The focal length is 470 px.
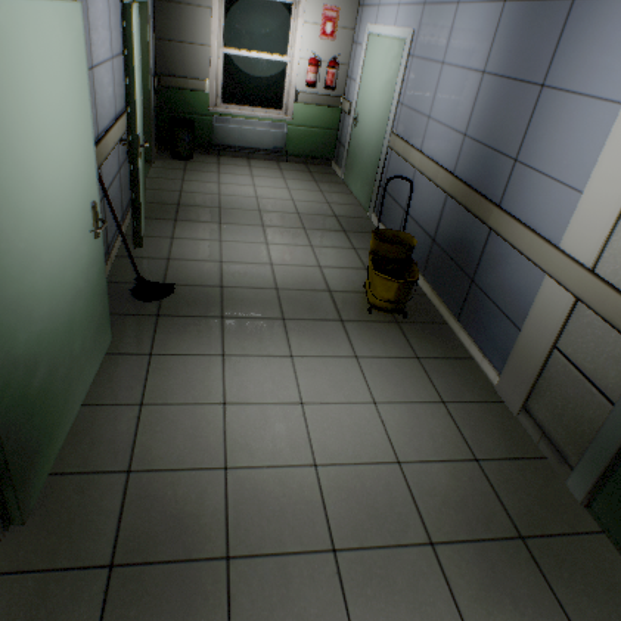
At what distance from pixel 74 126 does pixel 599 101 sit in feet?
9.28

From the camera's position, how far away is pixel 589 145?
276 cm

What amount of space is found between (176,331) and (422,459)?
6.46 feet

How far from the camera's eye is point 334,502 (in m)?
2.48

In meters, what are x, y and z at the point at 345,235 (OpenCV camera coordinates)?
(0.42, -0.90, 5.68)

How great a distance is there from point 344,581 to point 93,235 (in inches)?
88.9

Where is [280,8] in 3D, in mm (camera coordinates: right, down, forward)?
(-457, -4579, 7117)

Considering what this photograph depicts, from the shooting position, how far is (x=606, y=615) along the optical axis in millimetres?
2192

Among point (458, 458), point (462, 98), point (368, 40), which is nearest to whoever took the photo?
point (458, 458)

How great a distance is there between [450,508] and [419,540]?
0.30 m

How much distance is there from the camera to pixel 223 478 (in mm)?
2498

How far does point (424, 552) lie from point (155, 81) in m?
6.97

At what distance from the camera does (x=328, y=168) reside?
8.17m

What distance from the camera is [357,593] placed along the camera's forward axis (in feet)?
6.88

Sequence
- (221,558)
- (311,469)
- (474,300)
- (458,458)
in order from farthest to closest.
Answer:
1. (474,300)
2. (458,458)
3. (311,469)
4. (221,558)

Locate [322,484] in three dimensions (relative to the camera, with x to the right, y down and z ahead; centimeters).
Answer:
(6, 94, 256)

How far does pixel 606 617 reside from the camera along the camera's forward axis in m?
2.19

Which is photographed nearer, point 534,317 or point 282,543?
point 282,543

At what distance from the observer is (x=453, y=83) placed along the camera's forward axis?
429 centimetres

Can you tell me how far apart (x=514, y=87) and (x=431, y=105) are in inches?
53.4

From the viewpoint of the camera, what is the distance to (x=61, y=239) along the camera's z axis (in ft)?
7.35

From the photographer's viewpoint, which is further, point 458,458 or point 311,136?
point 311,136

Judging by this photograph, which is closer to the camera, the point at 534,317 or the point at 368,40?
the point at 534,317
